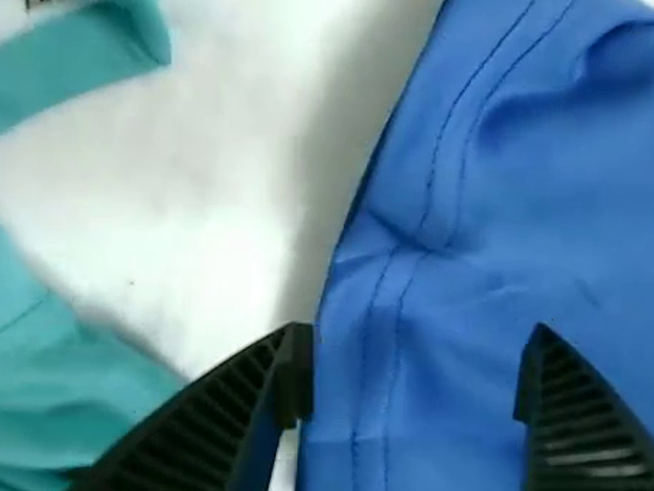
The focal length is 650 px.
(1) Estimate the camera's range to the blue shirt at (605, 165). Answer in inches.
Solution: 6
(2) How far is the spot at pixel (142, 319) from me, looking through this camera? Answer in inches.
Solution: 6
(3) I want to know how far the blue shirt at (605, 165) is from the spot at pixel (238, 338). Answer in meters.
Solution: 0.09
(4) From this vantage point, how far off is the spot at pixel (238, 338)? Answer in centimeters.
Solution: 16
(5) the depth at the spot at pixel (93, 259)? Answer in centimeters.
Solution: 15
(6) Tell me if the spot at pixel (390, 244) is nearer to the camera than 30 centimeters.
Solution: yes
